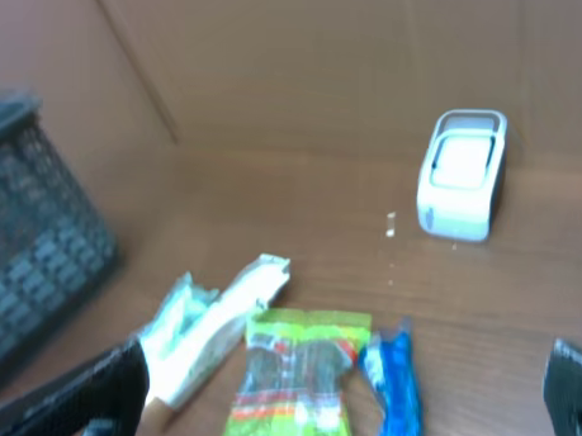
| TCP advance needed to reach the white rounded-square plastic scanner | 42 centimeters. |
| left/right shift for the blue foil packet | 4 centimeters to the right. |
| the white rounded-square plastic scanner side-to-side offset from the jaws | 15 centimeters to the right. |
